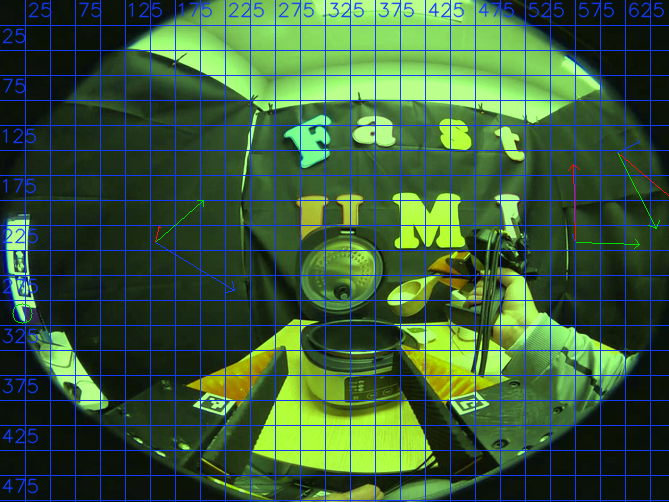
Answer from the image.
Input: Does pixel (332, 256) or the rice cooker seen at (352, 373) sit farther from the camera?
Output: pixel (332, 256)
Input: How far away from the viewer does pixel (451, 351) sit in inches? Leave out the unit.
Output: 19.7
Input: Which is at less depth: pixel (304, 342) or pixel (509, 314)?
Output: pixel (509, 314)
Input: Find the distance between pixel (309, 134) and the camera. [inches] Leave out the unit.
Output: 39.7
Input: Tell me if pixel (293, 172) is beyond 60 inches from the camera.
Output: No
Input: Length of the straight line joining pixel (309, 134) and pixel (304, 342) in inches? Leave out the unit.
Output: 42.5
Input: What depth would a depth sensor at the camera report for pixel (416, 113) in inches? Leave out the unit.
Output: 36.3
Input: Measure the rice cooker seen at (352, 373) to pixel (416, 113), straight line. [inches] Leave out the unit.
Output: 50.6
